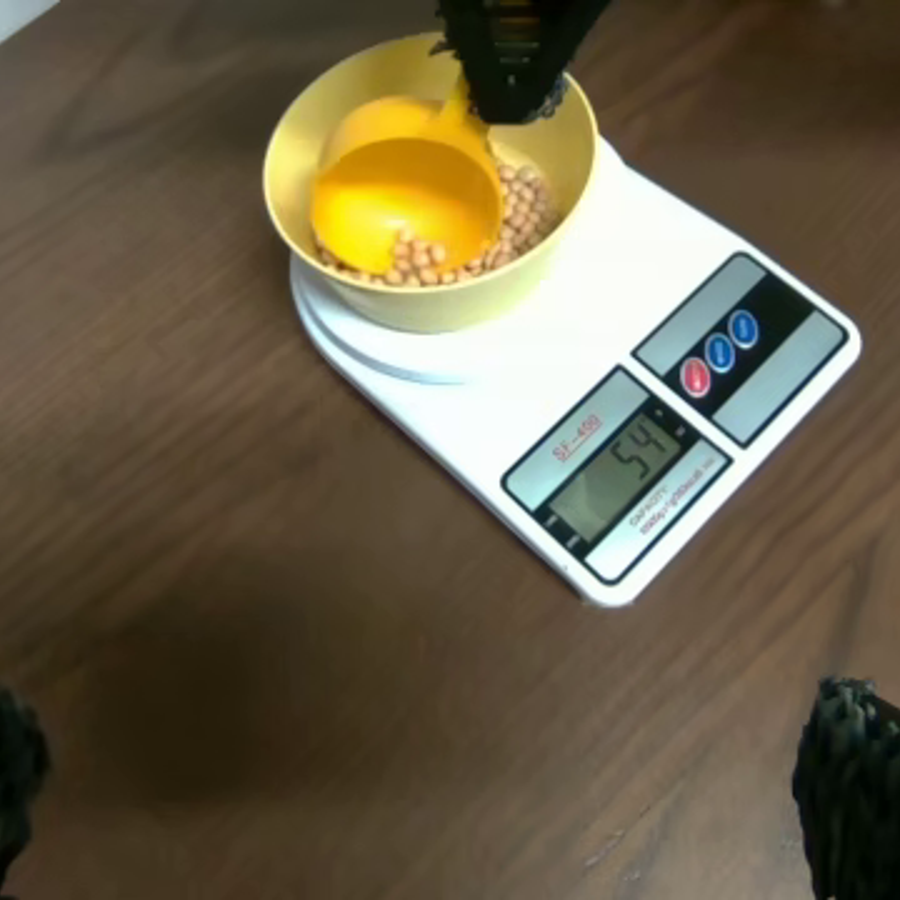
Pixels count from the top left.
Prompt: Under 0.14m from my fingertips to the display at (x=638, y=453)? Return a boolean.
Response: False

Prompt: For alignment with the pale yellow bowl at (x=396, y=66), what lateral step should the arm take, in metres? Just the number. Positive means right.
Response: -0.011

Prompt: i need the depth for the white scale at (x=601, y=408)
In metres, please. Just the number.
Response: 0.303

Prompt: Gripper aimed at the bright yellow scoop at (x=406, y=176), within 0.05m? Return a boolean.
Response: True

